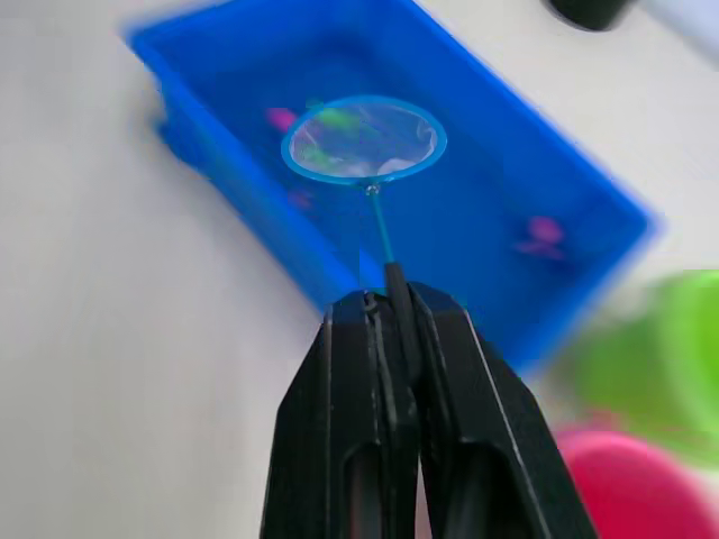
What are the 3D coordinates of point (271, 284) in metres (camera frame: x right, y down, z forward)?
(-0.058, 0.012, 0.287)

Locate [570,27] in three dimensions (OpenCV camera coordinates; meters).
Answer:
(0.243, -0.276, 0.504)

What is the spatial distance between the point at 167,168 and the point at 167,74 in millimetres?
77

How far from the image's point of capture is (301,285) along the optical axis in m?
0.28

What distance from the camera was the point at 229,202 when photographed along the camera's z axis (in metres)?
0.30

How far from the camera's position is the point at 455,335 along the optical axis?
6.9 centimetres

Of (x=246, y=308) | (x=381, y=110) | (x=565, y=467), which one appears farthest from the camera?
(x=246, y=308)

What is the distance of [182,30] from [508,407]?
289mm

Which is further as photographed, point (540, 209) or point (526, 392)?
point (540, 209)

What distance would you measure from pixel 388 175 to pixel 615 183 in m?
0.17

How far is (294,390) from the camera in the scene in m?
0.06

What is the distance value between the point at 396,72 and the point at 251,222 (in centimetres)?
17.9

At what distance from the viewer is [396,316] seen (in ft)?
0.26

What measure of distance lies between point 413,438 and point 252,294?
237mm

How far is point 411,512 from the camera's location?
0.208 feet

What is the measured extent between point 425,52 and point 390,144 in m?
0.18

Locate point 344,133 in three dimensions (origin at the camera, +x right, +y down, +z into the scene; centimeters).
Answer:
(-0.7, -6.0, 19.8)

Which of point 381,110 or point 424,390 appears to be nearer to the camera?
point 424,390

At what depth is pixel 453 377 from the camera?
0.204 ft

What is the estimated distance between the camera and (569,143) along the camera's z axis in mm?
295

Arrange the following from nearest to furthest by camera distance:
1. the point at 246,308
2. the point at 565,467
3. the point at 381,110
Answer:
1. the point at 565,467
2. the point at 381,110
3. the point at 246,308

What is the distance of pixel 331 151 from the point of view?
20.6 cm

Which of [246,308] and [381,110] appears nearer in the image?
[381,110]
